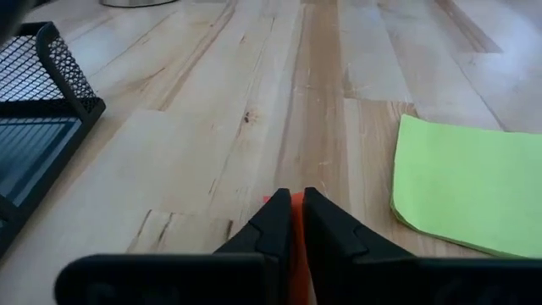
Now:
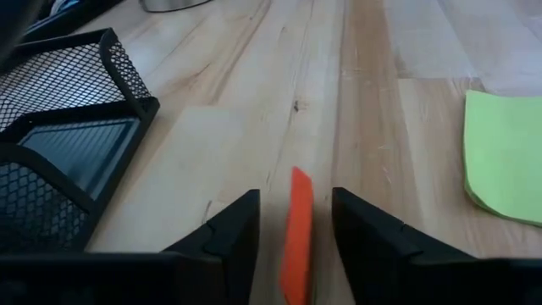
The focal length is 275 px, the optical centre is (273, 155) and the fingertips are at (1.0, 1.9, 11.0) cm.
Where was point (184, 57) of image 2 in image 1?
[137, 58]
